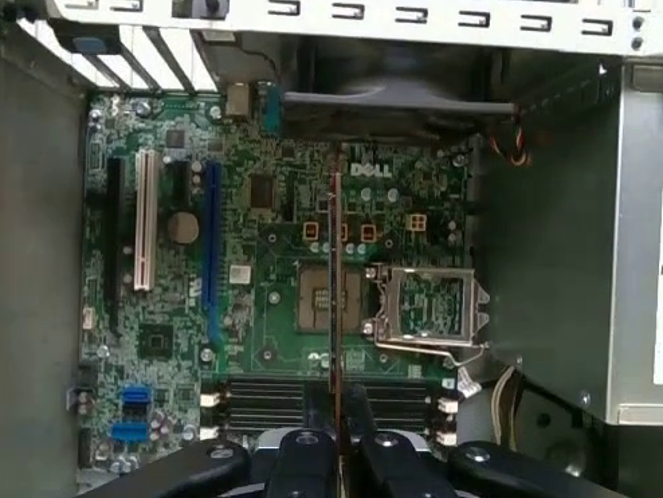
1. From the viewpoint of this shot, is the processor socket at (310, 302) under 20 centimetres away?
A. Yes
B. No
B
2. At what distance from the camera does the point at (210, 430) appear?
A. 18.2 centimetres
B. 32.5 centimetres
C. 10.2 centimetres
B
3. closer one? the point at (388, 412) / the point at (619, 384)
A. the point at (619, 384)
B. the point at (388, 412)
A
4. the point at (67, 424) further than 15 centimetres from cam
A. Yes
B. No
A
